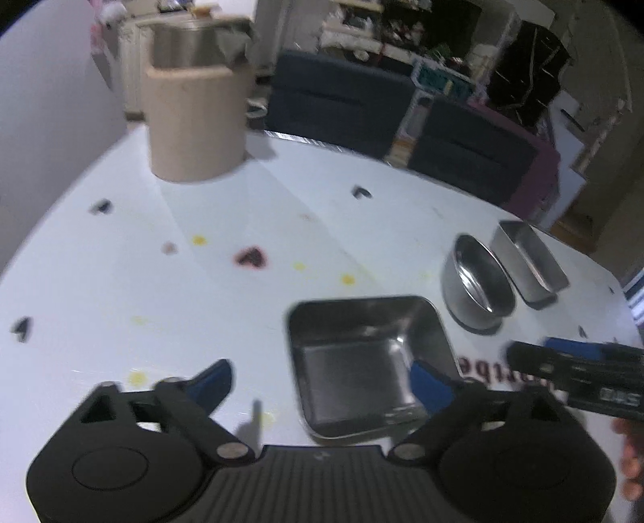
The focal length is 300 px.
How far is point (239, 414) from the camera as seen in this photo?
210 millimetres

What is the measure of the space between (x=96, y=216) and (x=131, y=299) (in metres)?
0.146

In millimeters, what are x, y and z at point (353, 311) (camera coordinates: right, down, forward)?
(25, 15, 245)

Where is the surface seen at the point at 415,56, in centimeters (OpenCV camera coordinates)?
(55.8, -141.6, 131.4)

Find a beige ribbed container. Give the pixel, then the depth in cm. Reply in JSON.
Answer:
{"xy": [197, 120], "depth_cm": 27.7}

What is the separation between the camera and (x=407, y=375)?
0.254 meters

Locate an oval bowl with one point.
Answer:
(474, 289)

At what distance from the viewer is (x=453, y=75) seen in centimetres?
132.9

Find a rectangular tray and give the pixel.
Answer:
(527, 261)

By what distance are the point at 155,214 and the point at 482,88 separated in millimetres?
1925

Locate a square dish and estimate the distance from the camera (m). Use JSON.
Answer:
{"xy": [362, 386], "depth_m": 0.245}

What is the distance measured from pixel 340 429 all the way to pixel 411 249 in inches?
9.31

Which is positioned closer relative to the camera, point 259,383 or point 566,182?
point 259,383

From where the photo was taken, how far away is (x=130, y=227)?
0.285m

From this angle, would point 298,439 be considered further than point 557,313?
No

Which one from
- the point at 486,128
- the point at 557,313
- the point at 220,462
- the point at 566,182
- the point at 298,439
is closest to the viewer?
the point at 220,462

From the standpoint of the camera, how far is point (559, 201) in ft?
5.745

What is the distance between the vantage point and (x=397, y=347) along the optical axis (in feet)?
0.898

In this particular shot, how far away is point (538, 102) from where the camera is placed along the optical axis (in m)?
1.197

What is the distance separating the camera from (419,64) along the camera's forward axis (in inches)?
52.63

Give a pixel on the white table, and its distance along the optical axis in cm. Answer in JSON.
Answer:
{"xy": [120, 281], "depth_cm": 24.6}

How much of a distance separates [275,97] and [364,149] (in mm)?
295
